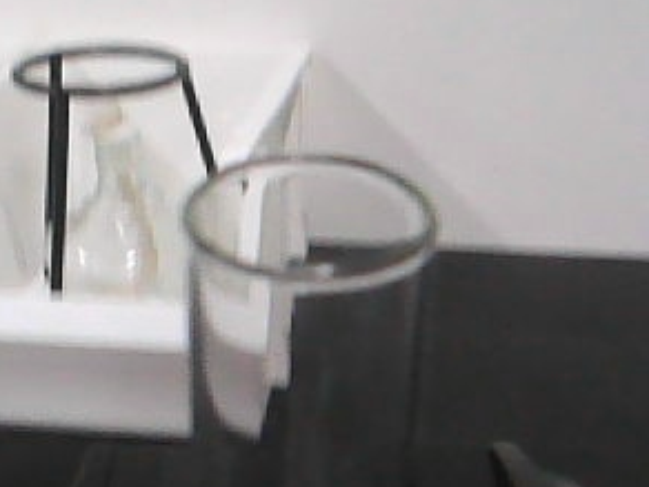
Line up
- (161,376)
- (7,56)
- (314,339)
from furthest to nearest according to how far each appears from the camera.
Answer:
1. (7,56)
2. (161,376)
3. (314,339)

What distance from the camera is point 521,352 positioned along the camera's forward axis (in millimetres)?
526

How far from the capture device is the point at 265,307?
0.322 feet

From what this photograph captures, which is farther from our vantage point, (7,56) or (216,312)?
(7,56)

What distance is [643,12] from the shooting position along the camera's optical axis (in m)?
0.582

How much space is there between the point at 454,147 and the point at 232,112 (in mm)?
127

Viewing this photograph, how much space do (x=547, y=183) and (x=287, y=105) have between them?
0.569 ft

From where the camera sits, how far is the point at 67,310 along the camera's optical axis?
425 millimetres

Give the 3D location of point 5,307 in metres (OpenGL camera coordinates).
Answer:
(-0.124, -0.025, -0.428)

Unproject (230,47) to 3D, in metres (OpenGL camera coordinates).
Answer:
(-0.053, 0.109, -0.613)

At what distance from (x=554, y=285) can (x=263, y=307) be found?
0.514m

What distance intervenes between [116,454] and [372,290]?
0.103 feet

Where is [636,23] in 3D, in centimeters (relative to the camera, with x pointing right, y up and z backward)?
(16.4, 11.6, -58.4)

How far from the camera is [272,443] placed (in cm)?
9.9

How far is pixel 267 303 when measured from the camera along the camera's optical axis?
9.8cm

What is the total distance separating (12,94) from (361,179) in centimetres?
46.9

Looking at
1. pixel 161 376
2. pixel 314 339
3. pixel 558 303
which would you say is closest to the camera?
pixel 314 339

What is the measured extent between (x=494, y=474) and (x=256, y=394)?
24 millimetres

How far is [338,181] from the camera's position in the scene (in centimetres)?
12.4

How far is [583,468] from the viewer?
0.441m

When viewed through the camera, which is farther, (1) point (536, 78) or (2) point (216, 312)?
(1) point (536, 78)

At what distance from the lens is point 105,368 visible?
44.3 centimetres
